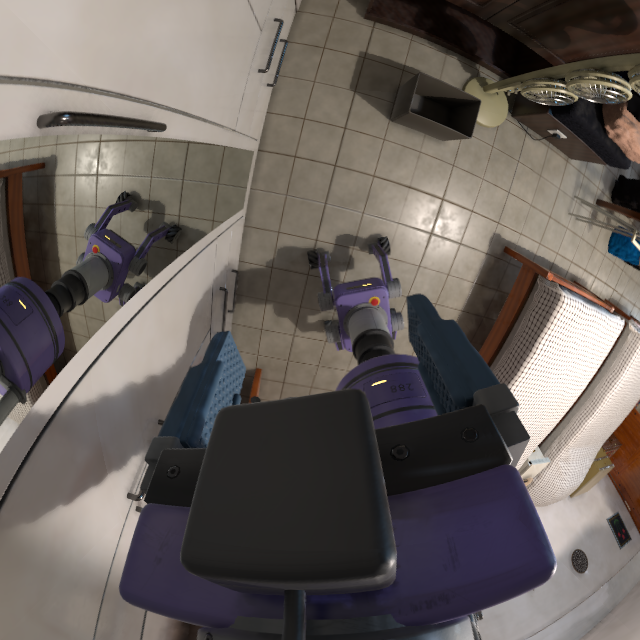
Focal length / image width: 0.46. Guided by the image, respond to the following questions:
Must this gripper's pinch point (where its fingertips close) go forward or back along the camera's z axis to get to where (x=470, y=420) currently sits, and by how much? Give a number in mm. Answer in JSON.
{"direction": "back", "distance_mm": 93}

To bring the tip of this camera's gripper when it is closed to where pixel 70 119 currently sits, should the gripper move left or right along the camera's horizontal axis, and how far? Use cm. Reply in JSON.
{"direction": "left", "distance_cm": 23.0}

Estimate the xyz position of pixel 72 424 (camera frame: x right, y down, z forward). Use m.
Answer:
(-0.351, 0.148, 0.295)

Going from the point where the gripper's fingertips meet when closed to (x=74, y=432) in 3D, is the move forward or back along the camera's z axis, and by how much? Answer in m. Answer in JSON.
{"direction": "forward", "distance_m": 0.141}

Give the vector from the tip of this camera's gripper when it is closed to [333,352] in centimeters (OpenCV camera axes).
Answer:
(8.5, 19.7, 169.6)

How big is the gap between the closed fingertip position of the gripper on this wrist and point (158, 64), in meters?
0.480

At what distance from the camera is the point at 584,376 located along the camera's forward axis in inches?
52.64

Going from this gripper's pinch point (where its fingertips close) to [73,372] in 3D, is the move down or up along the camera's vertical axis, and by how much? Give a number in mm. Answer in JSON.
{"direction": "down", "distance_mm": 64}

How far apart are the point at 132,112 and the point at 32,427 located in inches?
16.91

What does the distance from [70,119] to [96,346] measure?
0.321m

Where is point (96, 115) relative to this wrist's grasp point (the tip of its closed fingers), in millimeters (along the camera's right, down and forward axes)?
(-230, -218, 29)

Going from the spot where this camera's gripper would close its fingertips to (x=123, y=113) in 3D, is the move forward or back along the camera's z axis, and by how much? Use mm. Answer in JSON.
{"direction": "forward", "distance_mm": 106}

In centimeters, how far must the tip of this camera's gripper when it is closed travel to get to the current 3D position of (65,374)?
36.2

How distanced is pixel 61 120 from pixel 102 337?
0.323m

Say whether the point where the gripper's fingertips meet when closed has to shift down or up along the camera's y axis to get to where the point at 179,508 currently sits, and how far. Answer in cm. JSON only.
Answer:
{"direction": "down", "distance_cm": 3.9}

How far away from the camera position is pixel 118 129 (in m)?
0.270

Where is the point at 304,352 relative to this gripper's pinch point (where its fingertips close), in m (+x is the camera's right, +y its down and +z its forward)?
(-0.098, 0.197, 1.690)

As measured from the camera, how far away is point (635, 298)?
66.75 inches

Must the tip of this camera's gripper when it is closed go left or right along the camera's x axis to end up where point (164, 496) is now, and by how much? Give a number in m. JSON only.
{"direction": "left", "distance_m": 0.042}

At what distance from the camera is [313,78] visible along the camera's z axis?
3.504 ft
